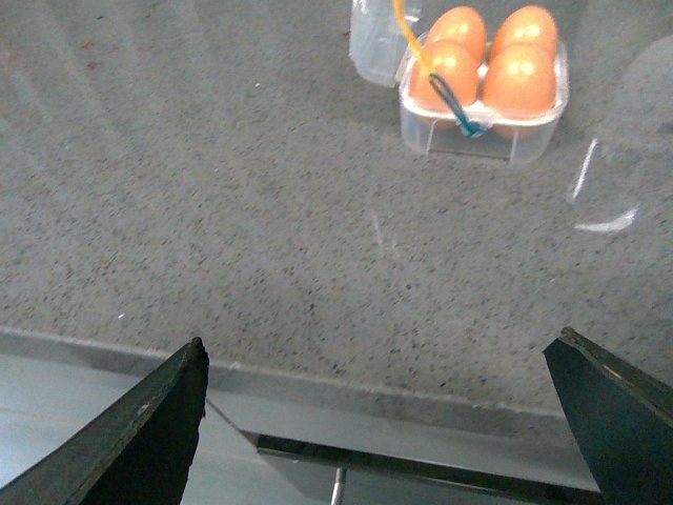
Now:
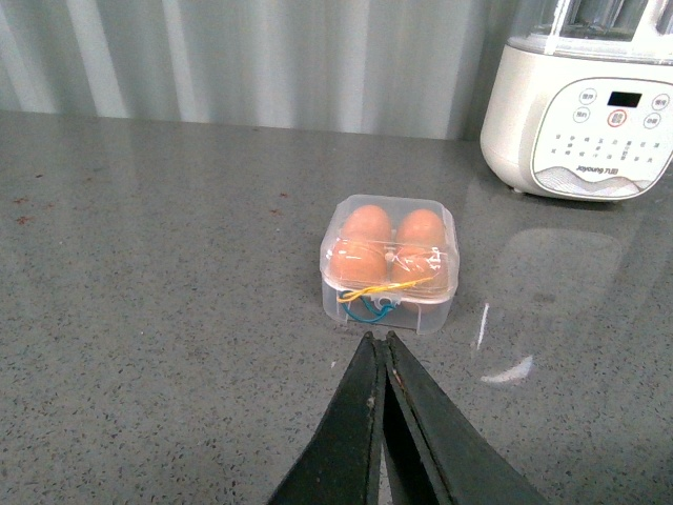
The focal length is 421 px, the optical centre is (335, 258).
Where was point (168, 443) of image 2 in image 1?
[249, 269]
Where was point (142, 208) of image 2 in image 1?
[205, 43]
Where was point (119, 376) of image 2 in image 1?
[199, 210]
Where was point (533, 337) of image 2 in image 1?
[658, 164]
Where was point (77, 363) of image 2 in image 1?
[160, 199]
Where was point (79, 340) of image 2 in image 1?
[159, 178]
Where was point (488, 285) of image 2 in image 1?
[605, 106]
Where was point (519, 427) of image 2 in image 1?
[625, 262]
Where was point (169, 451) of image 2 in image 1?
[251, 277]
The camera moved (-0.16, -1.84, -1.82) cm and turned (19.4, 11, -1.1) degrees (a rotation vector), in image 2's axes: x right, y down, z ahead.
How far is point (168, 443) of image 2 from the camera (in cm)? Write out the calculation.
In image 1: (249, 269)
Lens distortion: small
Without the rotation = (249, 269) rotated by (-19.4, -11, 1.1) degrees = (148, 422)
Shift in y = 422 - 443 = -21 px
Pixels from centre = 422 - 258 = 164 px
Depth = (focal length * move down - pixels from centre * move ahead) / shift = (421 * (-1.84) - 164 * (-1.82)) / (-21) = (-774.64 - (-298.48)) / (-21) = -476.16 / (-21) = 22.7 cm
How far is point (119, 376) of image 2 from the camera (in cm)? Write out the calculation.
In image 1: (199, 210)
Lens distortion: small
Without the rotation = (199, 210) rotated by (-19.4, -11, 1.1) degrees = (98, 353)
Shift in y = 353 - 376 = -23 px
Pixels from centre = 353 - 258 = 95 px
Depth = (focal length * move down - pixels from centre * move ahead) / shift = (421 * (-1.84) - 95 * (-1.82)) / (-23) = (-774.64 - (-172.9)) / (-23) = -601.74 / (-23) = 26.2 cm
